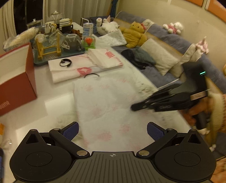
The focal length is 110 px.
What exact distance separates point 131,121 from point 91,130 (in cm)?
11.1

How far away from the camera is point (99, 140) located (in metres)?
0.232

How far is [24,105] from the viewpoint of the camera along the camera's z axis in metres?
0.238

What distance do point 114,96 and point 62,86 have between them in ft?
0.559

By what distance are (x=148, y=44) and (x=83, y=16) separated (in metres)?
1.411

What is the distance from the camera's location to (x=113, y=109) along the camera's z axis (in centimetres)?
29.4

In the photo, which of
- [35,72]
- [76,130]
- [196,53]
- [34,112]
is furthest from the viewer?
[196,53]

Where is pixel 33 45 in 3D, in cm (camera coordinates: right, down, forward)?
(-36.0, -23.8, 34.1)

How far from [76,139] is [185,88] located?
277 millimetres

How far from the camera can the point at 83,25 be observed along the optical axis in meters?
0.494

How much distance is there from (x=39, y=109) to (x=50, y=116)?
0.044 metres

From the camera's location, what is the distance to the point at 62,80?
319mm

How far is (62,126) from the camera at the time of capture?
0.769ft

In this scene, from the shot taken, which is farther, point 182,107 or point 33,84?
point 33,84

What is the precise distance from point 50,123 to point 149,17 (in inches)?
75.66

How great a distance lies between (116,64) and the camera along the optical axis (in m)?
0.411

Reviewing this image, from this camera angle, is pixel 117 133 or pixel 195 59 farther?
pixel 195 59

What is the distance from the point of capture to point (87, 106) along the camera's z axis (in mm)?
284

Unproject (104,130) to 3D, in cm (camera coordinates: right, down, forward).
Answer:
(-2.0, 8.1, 24.9)

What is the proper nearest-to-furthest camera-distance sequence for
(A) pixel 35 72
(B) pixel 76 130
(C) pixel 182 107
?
(B) pixel 76 130 < (C) pixel 182 107 < (A) pixel 35 72

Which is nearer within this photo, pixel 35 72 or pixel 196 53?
pixel 35 72

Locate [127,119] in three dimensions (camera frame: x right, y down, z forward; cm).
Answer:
(4.0, 5.9, 28.2)

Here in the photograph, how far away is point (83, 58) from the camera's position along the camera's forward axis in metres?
0.413
